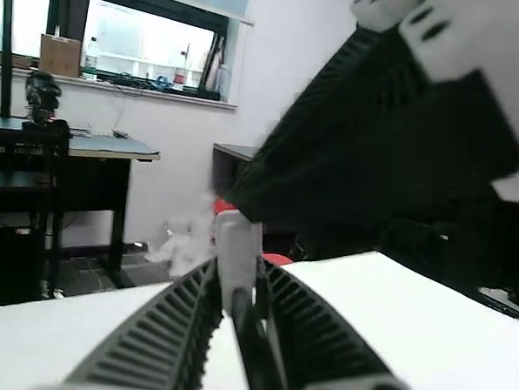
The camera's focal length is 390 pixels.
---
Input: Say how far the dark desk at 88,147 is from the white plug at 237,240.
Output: ~5.7 ft
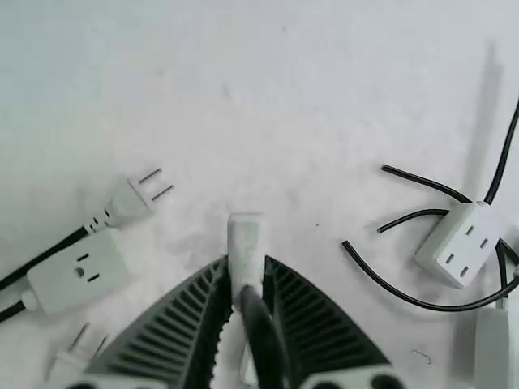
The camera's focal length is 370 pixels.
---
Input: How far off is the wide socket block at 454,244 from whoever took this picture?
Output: ~0.7 ft
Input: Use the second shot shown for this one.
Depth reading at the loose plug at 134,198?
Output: ~0.7 ft
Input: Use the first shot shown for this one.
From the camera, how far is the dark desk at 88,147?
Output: ~5.5 ft
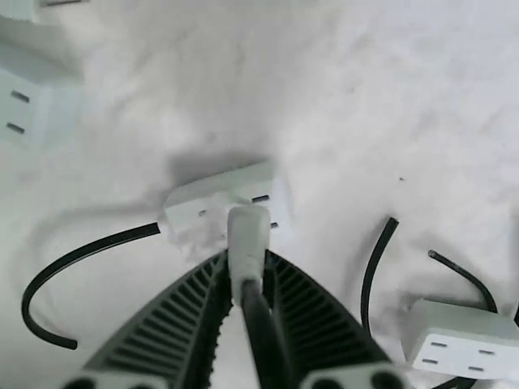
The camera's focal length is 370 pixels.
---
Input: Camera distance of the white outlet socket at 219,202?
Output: ~0.5 ft
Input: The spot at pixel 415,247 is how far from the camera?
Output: ~0.6 ft
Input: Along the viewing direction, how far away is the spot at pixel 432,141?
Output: ~0.5 ft
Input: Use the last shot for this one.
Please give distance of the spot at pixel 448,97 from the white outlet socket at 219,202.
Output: ~0.3 ft
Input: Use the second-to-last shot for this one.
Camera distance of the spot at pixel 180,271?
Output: ~0.7 ft
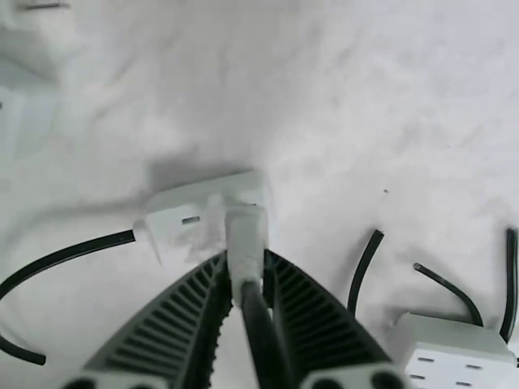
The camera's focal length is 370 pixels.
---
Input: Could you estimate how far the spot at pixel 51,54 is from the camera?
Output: ~0.4 ft
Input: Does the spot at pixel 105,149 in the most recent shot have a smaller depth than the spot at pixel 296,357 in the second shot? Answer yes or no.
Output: no
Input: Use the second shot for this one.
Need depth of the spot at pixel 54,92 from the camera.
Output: ~0.7 ft
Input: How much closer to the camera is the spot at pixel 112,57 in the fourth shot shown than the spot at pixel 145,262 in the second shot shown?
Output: 0.3 ft
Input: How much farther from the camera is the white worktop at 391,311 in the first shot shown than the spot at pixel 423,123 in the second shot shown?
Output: 0.9 ft
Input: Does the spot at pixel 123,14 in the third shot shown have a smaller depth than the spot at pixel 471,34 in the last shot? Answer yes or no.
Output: no
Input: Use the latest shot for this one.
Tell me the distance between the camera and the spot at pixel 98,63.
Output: ~0.4 ft
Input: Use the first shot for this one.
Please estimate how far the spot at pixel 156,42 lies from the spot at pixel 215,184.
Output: ~3.0 ft
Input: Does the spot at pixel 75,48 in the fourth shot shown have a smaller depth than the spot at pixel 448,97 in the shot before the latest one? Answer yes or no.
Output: yes
